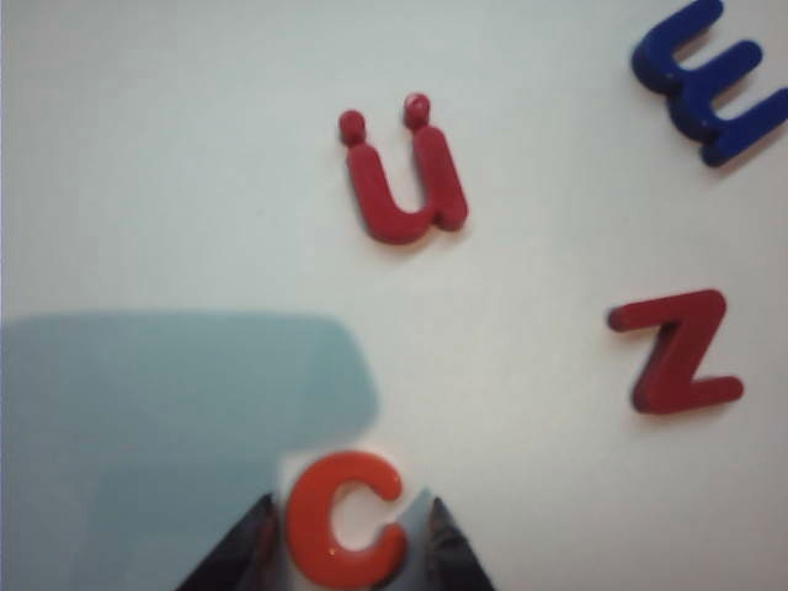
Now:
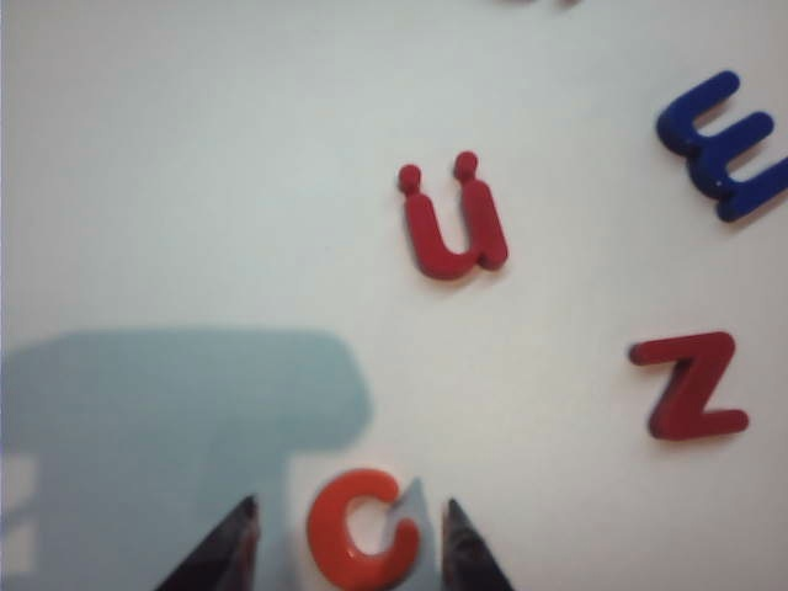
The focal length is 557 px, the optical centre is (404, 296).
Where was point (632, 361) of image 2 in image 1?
[611, 327]
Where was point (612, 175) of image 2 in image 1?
[584, 118]
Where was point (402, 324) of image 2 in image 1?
[349, 296]
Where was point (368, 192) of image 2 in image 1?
[305, 146]
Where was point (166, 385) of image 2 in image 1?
[74, 380]
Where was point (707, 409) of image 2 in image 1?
[697, 377]
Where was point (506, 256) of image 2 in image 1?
[466, 214]
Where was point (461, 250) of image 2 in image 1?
[414, 209]
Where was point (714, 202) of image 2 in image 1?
[699, 145]
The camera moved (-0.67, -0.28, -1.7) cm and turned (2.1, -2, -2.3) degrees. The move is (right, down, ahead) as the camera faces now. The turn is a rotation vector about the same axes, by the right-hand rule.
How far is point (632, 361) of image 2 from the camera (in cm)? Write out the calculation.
In image 1: (611, 327)
Lens distortion: small
With the camera's turn undone = (611, 327) rotated by (-2.1, 2, 2.3) degrees = (632, 357)
Disparity in y = 357 - 361 = -4 px, too small to triangulate
Depth by eye ≈ 13.0 cm
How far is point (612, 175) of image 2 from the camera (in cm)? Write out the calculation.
In image 1: (584, 118)
Lens distortion: small
With the camera's turn undone = (584, 118) rotated by (-2.1, 2, 2.3) degrees = (610, 146)
Disparity in y = 146 - 175 = -29 px
Pixels from centre = 146 - 296 = -150 px
Depth = (focal length × move down - pixels from centre × move ahead) / disparity = (557 × (-0.28) - (-150) × (-1.7)) / (-29) = (-155.96 - 255) / (-29) = -410.96 / (-29) = 14.2 cm
